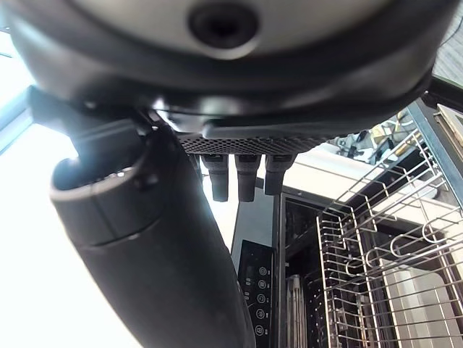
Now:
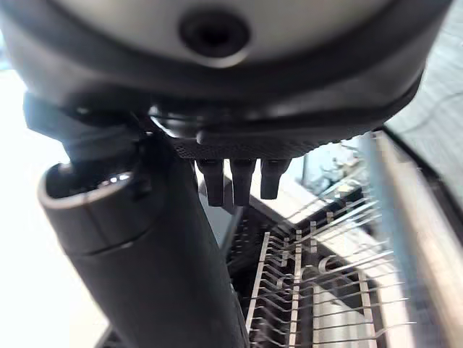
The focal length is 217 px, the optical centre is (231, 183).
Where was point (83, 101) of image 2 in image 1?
on the gripper
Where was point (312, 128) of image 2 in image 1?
on the gripper
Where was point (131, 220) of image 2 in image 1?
on the gripper
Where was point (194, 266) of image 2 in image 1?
on the gripper
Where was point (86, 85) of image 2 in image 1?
on the gripper
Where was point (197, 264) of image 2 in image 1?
on the gripper
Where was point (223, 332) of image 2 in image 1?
on the gripper
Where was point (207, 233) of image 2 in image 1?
on the gripper
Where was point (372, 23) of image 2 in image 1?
on the gripper
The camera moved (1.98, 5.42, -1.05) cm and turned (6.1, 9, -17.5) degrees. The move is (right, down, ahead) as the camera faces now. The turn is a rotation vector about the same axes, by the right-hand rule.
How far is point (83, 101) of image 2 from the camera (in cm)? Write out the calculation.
In image 1: it moves with the camera, so can't triangulate
Depth by eye ≈ 4.9 cm
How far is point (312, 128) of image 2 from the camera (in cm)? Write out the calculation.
In image 1: it moves with the camera, so can't triangulate
Depth by eye ≈ 6.0 cm
